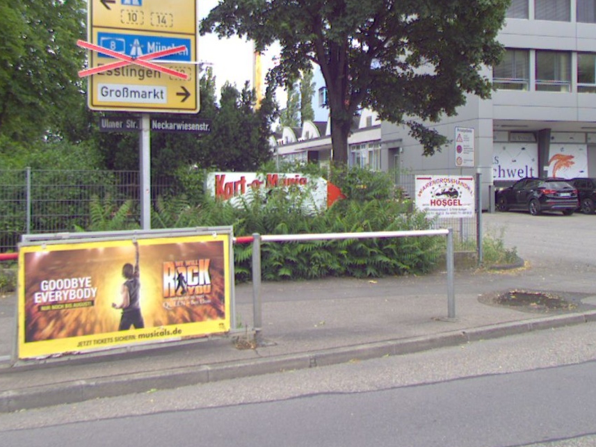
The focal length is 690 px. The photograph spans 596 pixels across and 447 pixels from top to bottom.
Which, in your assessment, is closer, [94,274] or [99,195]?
[94,274]

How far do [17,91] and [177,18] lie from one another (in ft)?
81.4

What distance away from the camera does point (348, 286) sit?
9.75 meters

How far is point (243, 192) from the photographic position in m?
10.4

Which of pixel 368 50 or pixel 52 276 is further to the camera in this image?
pixel 368 50

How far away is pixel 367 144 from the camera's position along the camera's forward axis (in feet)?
171

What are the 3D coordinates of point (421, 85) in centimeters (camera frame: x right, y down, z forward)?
(267, -290, 1508)

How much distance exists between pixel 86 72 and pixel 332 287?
14.0 feet

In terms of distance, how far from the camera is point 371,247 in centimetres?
1064

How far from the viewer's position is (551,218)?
93.6 feet

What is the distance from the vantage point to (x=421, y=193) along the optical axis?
462 inches

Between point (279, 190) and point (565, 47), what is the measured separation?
29.9 metres

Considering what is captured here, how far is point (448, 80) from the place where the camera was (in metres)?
12.9

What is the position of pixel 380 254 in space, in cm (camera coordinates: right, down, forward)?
(123, 44, 1071)

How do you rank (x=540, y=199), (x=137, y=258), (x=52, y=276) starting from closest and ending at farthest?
(x=52, y=276) → (x=137, y=258) → (x=540, y=199)

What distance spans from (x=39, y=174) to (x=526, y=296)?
22.7 ft

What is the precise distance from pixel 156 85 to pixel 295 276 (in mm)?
3375

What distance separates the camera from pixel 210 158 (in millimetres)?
10446

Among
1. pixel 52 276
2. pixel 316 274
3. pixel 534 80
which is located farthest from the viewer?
pixel 534 80

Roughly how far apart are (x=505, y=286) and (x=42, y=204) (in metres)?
6.67

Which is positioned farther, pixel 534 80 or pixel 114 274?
pixel 534 80

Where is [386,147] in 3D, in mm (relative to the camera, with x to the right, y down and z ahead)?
(5558, -4739, 44394)

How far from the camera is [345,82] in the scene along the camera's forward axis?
13529 millimetres
